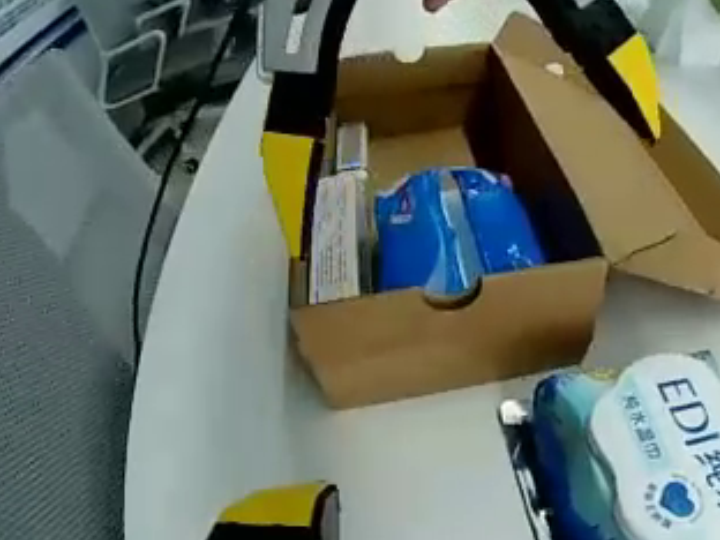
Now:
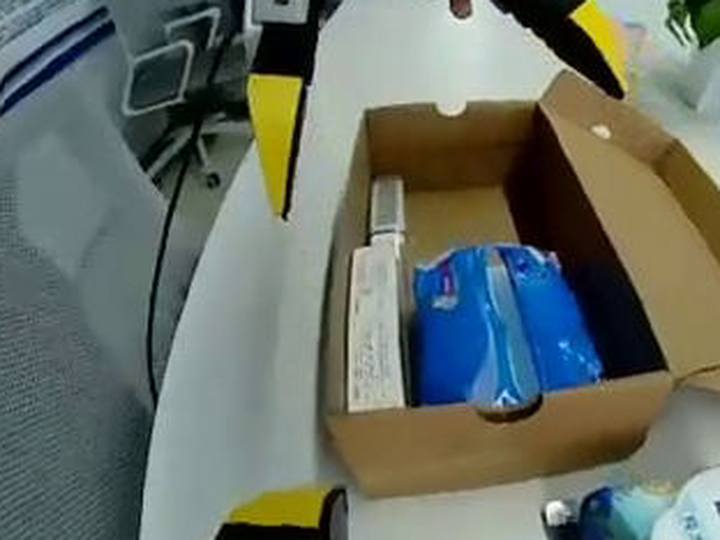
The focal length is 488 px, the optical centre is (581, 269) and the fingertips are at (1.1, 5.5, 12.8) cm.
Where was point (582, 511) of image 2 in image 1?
[534, 406]
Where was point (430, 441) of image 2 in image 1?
[383, 332]
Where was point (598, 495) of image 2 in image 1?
[546, 382]
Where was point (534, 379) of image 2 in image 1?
[482, 278]
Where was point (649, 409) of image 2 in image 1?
[590, 298]
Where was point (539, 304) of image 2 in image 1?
[489, 216]
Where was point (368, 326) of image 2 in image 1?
[329, 241]
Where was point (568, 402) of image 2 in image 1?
[507, 285]
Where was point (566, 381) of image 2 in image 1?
[507, 270]
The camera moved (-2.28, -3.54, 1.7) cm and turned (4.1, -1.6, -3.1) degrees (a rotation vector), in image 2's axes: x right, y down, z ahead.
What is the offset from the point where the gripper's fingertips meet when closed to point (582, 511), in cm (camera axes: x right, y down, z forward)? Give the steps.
In image 1: (534, 406)
Lens distortion: too large to triangulate
Depth: about 22.1 cm
Right of the camera: about 0.0 cm
Down from the camera: about 12.0 cm
From the fingertips = (right, down, depth) - fingertips = (0.0, 12.0, 22.1) - (1.1, 5.5, 12.8) = (-1.1, 6.5, 9.3) cm
Between the fingers? no
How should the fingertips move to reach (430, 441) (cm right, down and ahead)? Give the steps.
In image 1: (383, 332)
Lens distortion: too large to triangulate
Depth: about 19.4 cm
Right of the camera: about -6.5 cm
Down from the camera: about 7.4 cm
From the fingertips = (right, down, depth) - fingertips = (-6.5, 7.4, 19.4) - (1.1, 5.5, 12.8) = (-7.6, 1.9, 6.6) cm
Between the fingers? no
